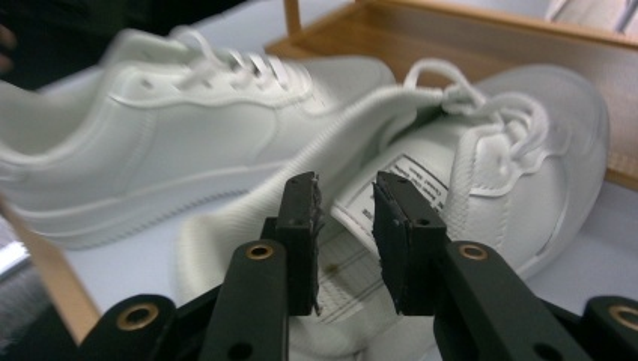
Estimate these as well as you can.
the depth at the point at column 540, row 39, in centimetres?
about 35.4 cm
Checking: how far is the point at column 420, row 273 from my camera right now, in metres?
about 0.077 m
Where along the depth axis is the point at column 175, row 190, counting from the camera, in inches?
about 8.6 in
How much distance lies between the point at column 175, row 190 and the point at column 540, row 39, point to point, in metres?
about 0.398 m
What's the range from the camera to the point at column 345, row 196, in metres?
about 0.163 m
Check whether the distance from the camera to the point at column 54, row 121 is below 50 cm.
yes
